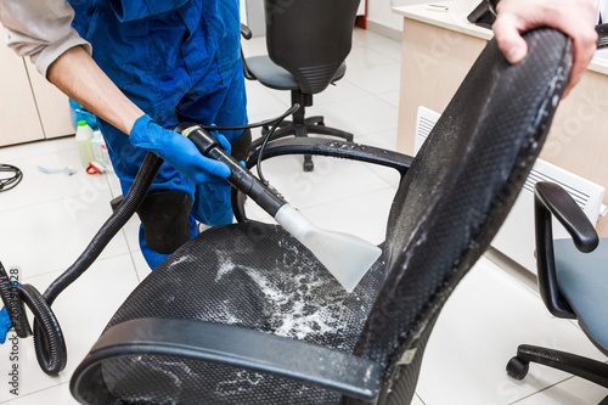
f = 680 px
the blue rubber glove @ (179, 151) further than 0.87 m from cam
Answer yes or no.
yes
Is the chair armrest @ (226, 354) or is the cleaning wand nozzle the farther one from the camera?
the cleaning wand nozzle
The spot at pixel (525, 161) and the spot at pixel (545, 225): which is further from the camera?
the spot at pixel (545, 225)
